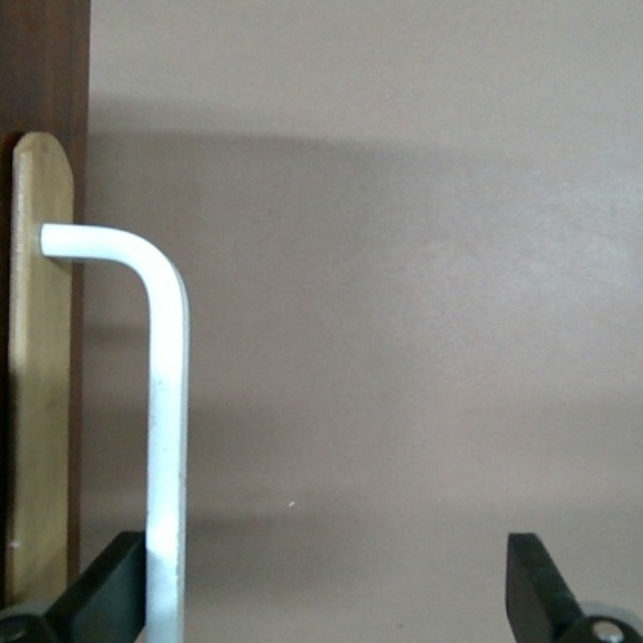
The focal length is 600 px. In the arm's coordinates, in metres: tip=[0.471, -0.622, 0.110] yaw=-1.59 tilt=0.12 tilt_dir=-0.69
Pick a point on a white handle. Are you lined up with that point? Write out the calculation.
White handle: at (164, 435)
Spot straight below the gripper: (330, 479)
Gap right in the picture ≈ -0.036 m
Gap up in the picture ≈ 0.044 m
Picture right, in the arm's axes = (cos(yaw), sin(yaw)) = (cos(-1.59), sin(-1.59)) = (-0.019, -1.000)
Picture up, in the arm's axes = (-sin(yaw), cos(yaw)) = (1.000, -0.019)
Move = gap right * picture right + gap up * picture up = -0.036 * (-0.019, -1.000) + 0.044 * (1.000, -0.019) = (0.045, 0.035) m
Goal = tip + move = (0.471, -0.622) + (0.045, 0.035) = (0.516, -0.587) m
Distance to move = sqrt(0.045^2 + 0.035^2) = 0.057 m
Lined up (within 0.02 m)? 0.057 >= 0.02, so no
